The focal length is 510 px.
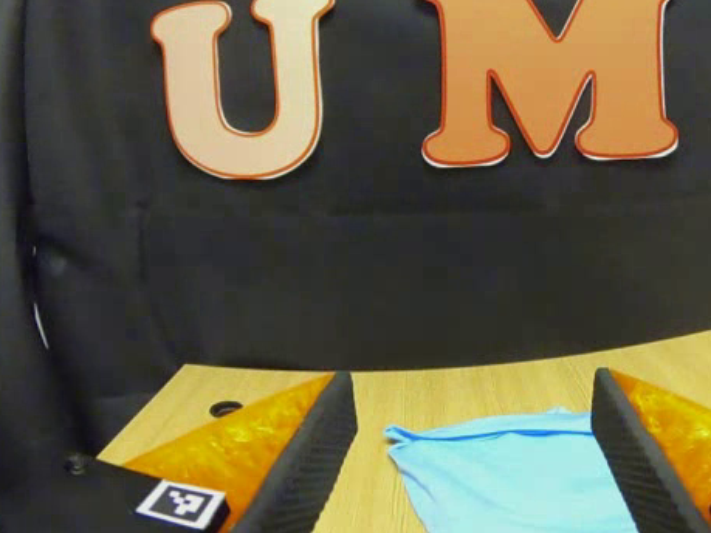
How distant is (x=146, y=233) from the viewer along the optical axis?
0.785 metres

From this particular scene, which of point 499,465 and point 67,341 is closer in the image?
point 499,465

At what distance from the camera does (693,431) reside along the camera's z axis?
10.2 cm

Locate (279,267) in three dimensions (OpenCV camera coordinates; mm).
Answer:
(-118, 4, 765)

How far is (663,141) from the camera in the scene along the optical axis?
570 millimetres

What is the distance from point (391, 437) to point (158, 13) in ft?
2.521

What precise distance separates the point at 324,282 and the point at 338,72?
1.155 ft

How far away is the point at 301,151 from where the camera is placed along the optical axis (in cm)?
67.8

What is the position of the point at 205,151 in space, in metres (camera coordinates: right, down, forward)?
(-0.231, -0.183, 0.705)

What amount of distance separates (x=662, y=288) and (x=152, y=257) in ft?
2.731

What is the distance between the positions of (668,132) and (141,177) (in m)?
0.807

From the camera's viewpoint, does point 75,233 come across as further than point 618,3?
Yes

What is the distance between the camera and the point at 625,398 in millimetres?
126

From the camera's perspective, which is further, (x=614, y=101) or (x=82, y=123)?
(x=82, y=123)

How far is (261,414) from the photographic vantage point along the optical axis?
0.464 feet

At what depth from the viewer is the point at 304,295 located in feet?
2.558

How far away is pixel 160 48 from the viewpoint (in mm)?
654
